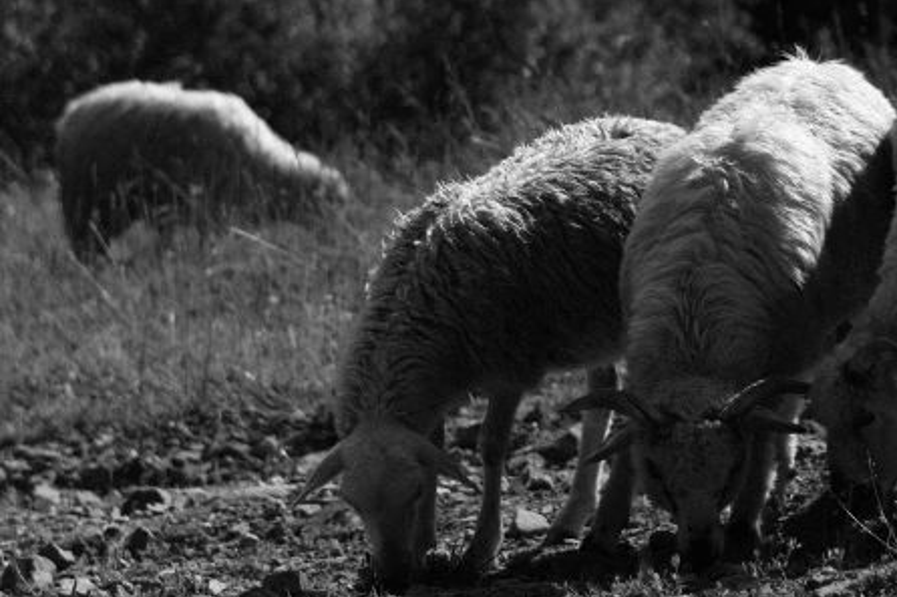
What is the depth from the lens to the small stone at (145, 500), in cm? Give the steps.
Edges: (120, 506), (170, 497)
Physical size parallel to the image plane: about 18.8 cm
Size in the image = sqrt((170 - 120)^2 + (506 - 497)^2) = 51 px
Focal length: about 3760 px
Distance = focal length * physical size / size in the image = 3760 * 18.8 / 51 = 1386.0 cm
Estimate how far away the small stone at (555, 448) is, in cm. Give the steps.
Edges: (538, 454), (577, 432)
Physical size parallel to the image plane: about 16.7 cm
Size in the image = sqrt((577 - 538)^2 + (454 - 432)^2) = 45 px
Distance = focal length * physical size / size in the image = 3760 * 16.7 / 45 = 1395.4 cm
